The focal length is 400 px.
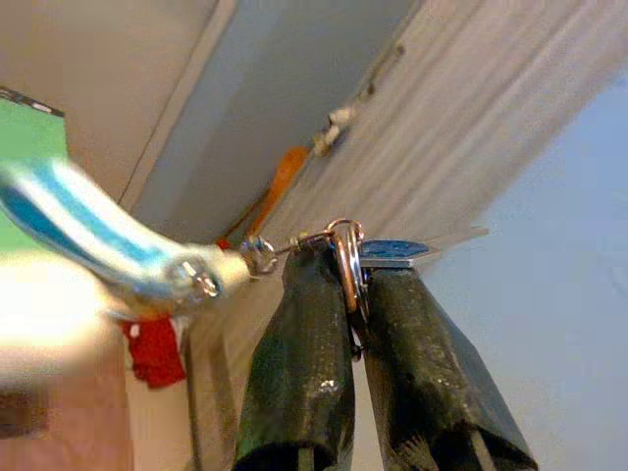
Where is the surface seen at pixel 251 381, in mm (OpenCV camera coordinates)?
(-10, 23, 62)

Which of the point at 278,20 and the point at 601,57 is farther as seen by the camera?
the point at 278,20

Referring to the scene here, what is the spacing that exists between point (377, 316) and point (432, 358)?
0.56 inches

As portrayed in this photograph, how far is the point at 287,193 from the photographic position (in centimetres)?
92.0

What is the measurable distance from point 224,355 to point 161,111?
64.8 centimetres

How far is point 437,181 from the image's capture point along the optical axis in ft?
1.951

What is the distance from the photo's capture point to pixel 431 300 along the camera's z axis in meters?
0.073

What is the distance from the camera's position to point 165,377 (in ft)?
3.412

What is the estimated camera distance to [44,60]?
2.984ft

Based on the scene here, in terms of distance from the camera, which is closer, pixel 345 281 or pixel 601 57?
pixel 345 281

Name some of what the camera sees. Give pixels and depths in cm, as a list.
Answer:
- keys (388, 251): 8.6 cm

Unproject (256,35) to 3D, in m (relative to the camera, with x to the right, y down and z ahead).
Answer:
(-0.140, -0.496, 0.994)

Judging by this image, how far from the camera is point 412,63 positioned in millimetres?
733

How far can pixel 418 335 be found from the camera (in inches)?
2.51

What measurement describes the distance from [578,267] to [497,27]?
19.14 inches

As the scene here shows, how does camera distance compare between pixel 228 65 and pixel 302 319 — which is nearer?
pixel 302 319

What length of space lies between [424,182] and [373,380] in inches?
22.65

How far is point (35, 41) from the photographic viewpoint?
887 millimetres
